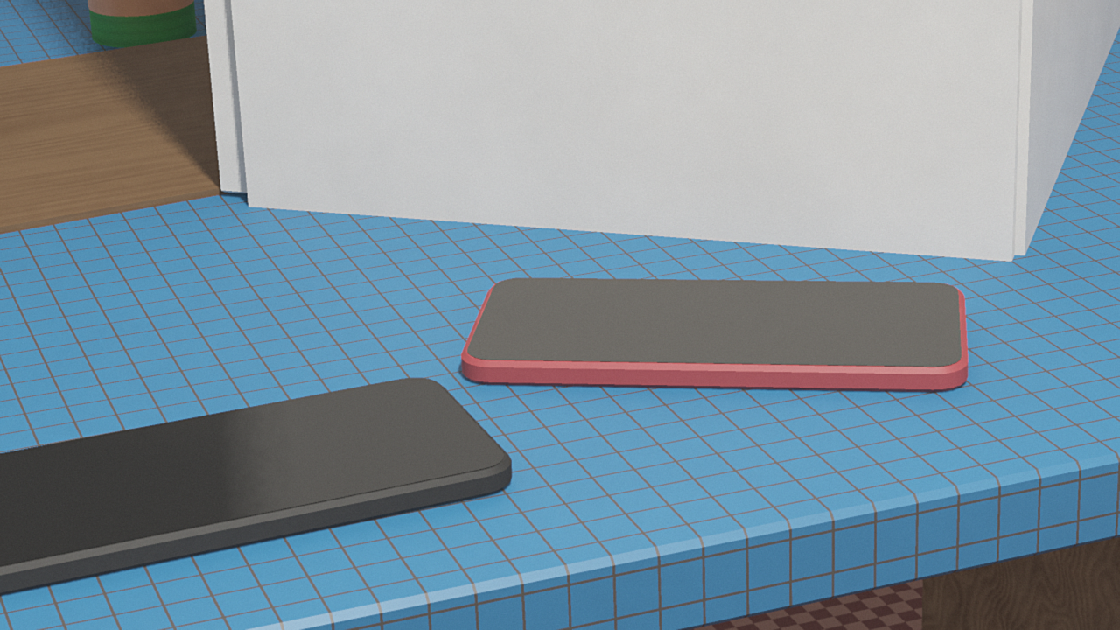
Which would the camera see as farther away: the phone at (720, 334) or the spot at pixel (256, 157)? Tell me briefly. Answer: Farther: the spot at pixel (256, 157)
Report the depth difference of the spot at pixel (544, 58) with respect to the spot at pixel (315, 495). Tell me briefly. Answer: 19.8 cm behind.
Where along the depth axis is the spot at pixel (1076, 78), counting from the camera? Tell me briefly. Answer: Around 98.5 cm.
